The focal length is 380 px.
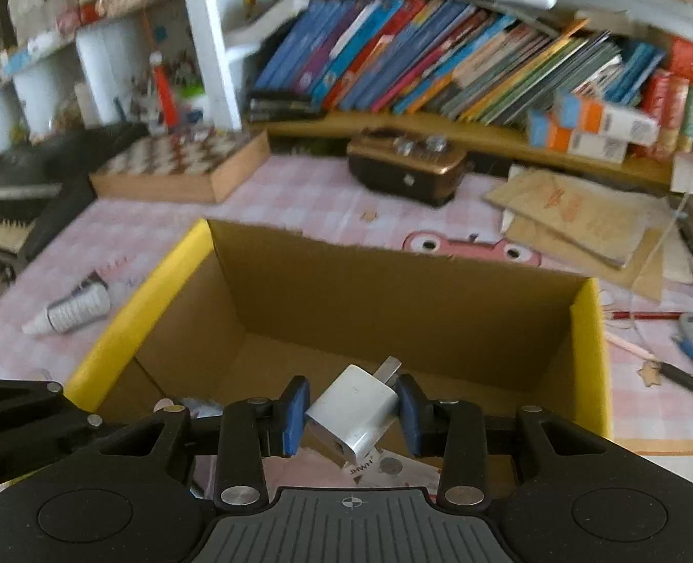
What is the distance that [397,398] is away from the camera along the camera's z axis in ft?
0.400

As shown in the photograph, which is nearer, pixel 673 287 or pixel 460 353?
pixel 460 353

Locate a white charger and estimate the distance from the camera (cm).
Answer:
(355,414), 11.8 cm

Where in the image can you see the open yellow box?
(148, 292)

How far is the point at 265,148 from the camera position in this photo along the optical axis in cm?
54.6

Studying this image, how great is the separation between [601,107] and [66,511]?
567 mm

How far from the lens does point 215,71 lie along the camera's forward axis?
0.488 m

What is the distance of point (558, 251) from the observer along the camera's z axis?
350 mm

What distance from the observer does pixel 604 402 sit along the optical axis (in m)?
0.120

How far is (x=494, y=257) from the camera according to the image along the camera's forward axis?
0.358 meters

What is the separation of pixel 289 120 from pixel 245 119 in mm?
76

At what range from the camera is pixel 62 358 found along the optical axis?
307 mm

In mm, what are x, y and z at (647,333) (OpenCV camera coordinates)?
(273, 45, 265)

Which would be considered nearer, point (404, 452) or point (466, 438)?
point (466, 438)

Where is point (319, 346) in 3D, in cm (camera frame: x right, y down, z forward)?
(-2.1, 5.0, 29.0)

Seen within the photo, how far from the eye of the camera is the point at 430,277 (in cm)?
20.3

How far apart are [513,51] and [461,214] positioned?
10.24 inches

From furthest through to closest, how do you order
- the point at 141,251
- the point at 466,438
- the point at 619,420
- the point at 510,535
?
the point at 141,251 > the point at 619,420 > the point at 466,438 > the point at 510,535

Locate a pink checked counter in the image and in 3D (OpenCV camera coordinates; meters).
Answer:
(302, 195), at (-0.056, -0.108, 0.468)

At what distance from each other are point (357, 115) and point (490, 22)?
249 millimetres
